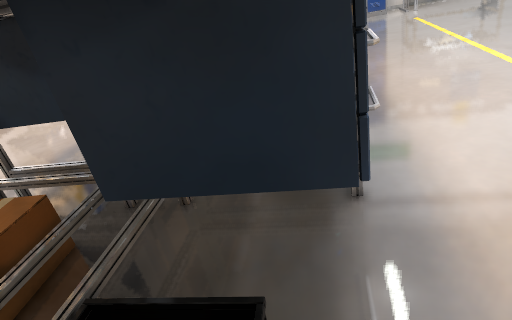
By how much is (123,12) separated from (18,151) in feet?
7.747

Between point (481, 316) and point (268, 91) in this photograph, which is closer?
point (268, 91)

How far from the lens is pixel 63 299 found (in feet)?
3.178

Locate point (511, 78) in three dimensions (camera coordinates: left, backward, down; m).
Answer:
(-1.436, -1.817, -0.458)

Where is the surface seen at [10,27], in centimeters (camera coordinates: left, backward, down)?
(92.4, -121.7, -49.9)

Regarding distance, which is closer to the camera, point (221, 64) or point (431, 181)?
point (221, 64)

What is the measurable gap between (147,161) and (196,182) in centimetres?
10.3

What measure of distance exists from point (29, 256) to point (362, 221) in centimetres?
98.3

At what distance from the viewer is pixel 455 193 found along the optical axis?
1060 mm

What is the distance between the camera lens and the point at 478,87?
70.54 inches

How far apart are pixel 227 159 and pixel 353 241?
552 millimetres

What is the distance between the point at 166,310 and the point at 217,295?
0.234 metres

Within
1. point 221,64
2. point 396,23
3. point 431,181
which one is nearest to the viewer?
point 221,64

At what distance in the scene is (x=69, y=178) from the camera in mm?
1329

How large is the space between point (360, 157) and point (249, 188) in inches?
8.32

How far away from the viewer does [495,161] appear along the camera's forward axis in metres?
1.171

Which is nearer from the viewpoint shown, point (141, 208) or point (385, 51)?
point (141, 208)

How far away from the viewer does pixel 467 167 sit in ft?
3.840

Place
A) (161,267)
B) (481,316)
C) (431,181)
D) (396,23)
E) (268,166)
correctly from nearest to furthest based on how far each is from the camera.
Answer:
(268,166) < (481,316) < (161,267) < (431,181) < (396,23)

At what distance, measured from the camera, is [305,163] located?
57.3 cm

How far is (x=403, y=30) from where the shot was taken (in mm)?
3567

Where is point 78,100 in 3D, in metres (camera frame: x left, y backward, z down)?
(0.323, -0.588, -0.108)

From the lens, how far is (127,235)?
2.967 ft
